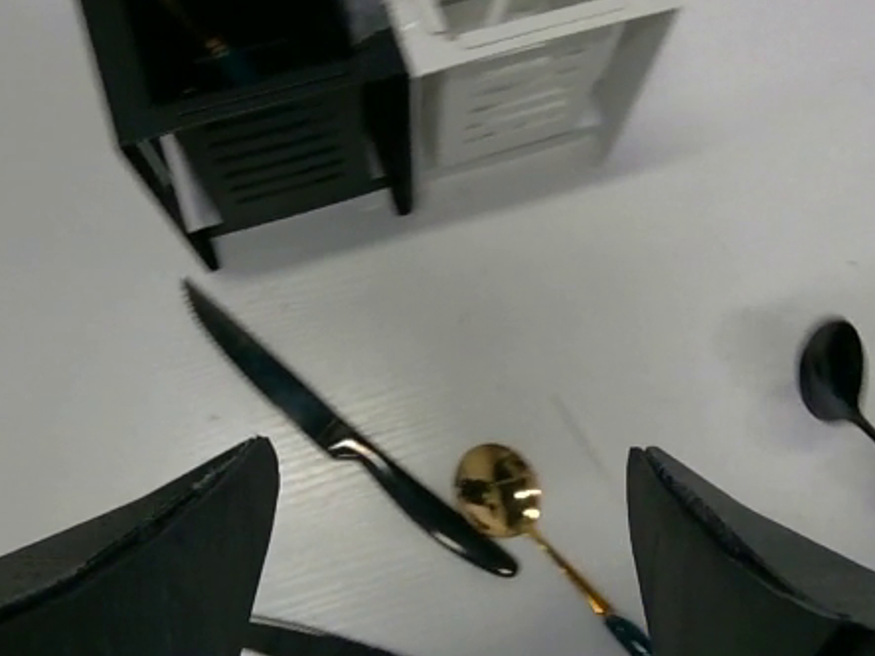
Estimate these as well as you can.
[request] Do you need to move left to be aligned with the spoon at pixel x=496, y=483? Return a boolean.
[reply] false
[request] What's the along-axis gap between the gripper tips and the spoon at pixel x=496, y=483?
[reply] The spoon at pixel x=496, y=483: 10.8 centimeters.
